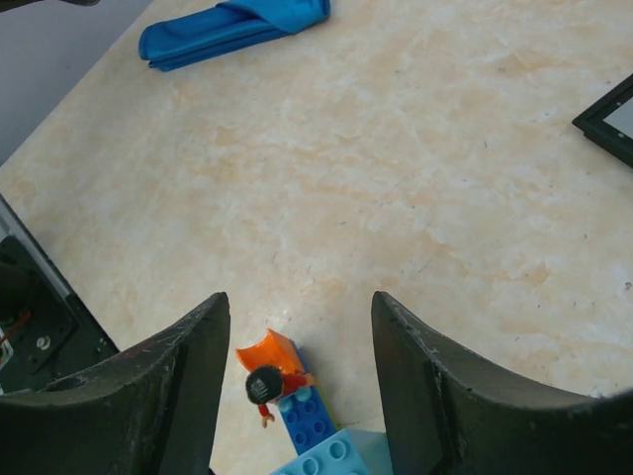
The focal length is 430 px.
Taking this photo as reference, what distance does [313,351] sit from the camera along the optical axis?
0.355 meters

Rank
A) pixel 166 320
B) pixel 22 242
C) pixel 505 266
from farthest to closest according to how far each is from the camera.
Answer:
pixel 22 242 → pixel 166 320 → pixel 505 266

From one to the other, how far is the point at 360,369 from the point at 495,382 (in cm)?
27.3

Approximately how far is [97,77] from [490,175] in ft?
1.897

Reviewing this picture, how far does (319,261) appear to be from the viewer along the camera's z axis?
387 mm

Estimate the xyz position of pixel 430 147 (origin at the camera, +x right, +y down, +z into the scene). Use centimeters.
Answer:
(10.5, -8.2, 39.6)

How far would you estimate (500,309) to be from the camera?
1.050 ft

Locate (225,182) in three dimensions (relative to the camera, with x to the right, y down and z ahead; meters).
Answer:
(-0.100, -0.059, 0.464)

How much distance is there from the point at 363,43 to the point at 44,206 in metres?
0.453

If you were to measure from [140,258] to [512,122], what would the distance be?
0.393 m

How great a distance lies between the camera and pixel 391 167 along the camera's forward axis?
1.315 ft

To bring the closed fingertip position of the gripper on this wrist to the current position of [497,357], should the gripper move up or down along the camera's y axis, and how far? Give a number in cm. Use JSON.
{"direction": "down", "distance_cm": 6.5}

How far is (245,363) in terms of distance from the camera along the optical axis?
0.313 m

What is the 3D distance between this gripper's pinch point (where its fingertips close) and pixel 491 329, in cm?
22.0

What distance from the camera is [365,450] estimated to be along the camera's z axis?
8.62 inches

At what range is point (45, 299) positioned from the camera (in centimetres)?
47.0

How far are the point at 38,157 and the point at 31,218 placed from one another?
10.6 cm

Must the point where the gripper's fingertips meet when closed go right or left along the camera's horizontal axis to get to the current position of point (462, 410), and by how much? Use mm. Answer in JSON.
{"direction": "right", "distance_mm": 28}

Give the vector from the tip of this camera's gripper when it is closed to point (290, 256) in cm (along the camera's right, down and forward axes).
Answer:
(-1.9, -0.3, 25.1)

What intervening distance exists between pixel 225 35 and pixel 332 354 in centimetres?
41.2

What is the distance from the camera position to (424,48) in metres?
0.445

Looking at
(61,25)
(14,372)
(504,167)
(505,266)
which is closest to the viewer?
(505,266)

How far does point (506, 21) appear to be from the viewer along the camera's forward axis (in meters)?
0.425

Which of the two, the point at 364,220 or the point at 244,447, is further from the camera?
the point at 364,220

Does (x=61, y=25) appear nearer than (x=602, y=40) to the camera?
No

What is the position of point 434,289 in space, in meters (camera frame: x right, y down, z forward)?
(0.094, 0.041, 0.342)

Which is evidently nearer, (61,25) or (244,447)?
(244,447)
